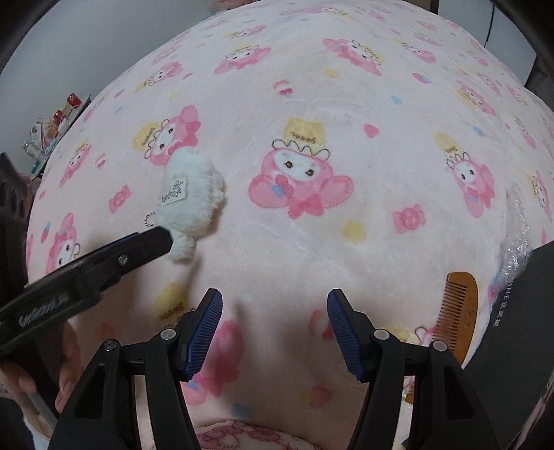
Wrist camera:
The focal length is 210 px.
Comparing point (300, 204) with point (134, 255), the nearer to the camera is point (134, 255).
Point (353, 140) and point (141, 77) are 17.1 inches apart.
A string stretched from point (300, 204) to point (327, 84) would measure 5.9 inches.
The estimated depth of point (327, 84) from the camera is 7.5 inches.
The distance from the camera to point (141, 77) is 11.2 inches.
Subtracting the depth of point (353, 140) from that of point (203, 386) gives -1.7 inches.
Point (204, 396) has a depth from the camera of 5.1 inches.
